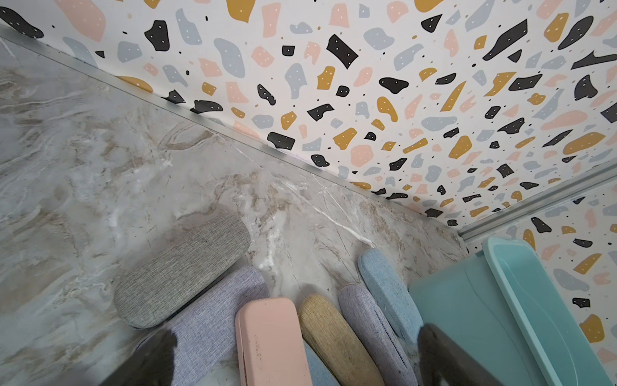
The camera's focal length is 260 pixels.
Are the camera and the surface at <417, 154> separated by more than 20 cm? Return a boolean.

True

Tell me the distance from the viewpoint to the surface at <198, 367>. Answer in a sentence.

The camera is 25.0 cm from the surface at <198, 367>.

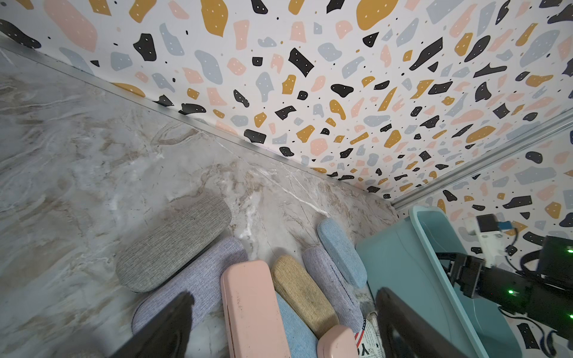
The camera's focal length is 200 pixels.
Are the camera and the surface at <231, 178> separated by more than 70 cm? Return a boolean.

False

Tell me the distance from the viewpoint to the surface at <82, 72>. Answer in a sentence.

The camera is 33.2 cm from the surface at <82, 72>.

